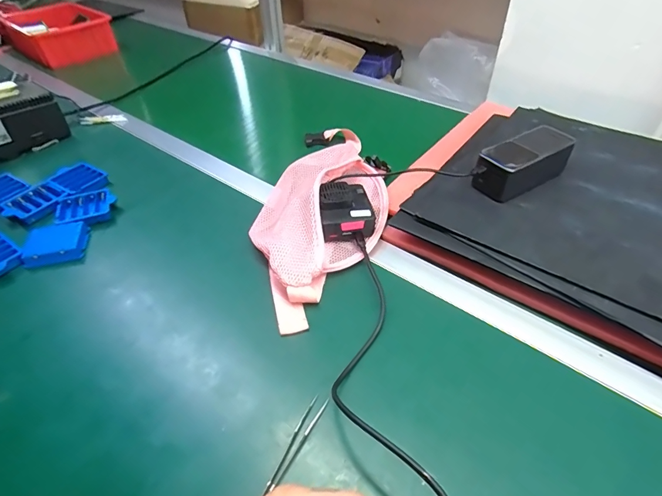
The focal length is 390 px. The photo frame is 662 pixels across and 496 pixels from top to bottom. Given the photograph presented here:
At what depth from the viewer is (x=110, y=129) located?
0.75m

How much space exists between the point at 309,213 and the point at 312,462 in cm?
27.4

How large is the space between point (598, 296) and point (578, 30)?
2.456 ft

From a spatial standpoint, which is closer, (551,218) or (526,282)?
(526,282)

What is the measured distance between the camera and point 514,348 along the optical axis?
382 millimetres

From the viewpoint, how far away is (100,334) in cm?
41.4

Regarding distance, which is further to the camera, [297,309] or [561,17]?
[561,17]

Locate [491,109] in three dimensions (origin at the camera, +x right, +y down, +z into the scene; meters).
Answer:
(0.287, -0.248, 0.705)

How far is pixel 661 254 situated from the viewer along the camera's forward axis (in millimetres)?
418

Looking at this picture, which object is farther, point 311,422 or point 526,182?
point 526,182

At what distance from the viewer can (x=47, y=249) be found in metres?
0.50

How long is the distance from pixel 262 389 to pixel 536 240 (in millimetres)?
337

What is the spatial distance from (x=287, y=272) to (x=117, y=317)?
190 millimetres

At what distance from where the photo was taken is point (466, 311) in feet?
1.37

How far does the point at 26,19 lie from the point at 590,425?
1.47 metres

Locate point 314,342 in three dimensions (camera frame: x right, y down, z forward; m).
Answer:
(-0.017, 0.098, 0.409)

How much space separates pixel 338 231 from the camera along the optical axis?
497 millimetres

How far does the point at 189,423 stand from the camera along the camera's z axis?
0.35 meters

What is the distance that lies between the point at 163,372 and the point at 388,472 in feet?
0.75

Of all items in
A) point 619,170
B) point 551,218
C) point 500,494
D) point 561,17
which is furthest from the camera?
point 561,17

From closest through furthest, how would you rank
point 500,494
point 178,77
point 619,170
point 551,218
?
point 500,494 < point 551,218 < point 619,170 < point 178,77

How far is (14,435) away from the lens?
342 mm

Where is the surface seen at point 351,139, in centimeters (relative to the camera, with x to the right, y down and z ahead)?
(3.7, -19.1, 69.4)
